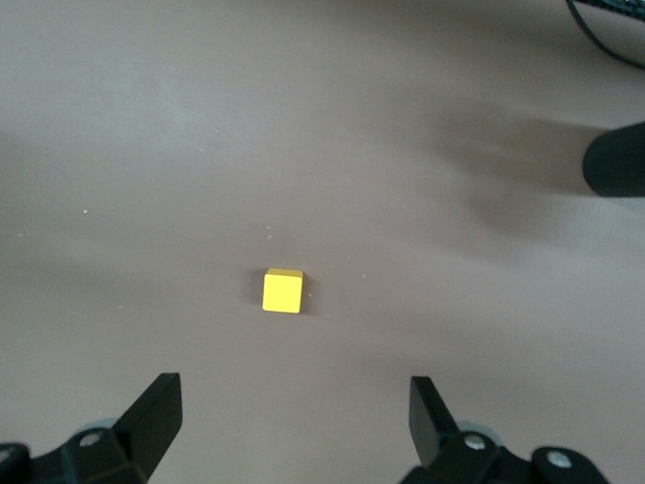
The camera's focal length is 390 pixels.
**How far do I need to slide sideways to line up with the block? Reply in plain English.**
To line the gripper up with the block, it needs to move 4.1 cm left.

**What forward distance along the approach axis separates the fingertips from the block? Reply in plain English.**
Counting only the direction the gripper points, the block is ahead of the jaw tips by 35.4 cm.

